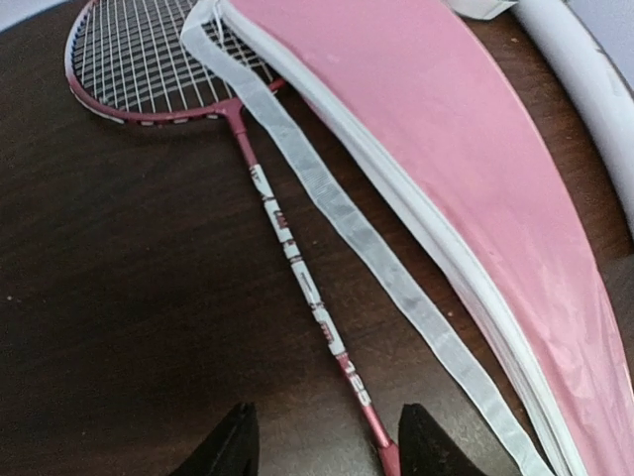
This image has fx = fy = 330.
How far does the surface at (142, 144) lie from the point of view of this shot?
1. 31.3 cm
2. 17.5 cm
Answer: 2. 17.5 cm
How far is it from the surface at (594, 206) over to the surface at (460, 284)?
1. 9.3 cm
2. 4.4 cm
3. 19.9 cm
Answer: 3. 19.9 cm
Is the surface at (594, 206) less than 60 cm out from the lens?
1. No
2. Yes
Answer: 2. Yes
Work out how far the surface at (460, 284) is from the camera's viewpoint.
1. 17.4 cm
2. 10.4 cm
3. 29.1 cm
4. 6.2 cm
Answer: 1. 17.4 cm
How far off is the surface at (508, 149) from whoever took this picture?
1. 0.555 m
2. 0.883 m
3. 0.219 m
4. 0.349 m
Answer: 3. 0.219 m
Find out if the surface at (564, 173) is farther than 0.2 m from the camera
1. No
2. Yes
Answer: 2. Yes
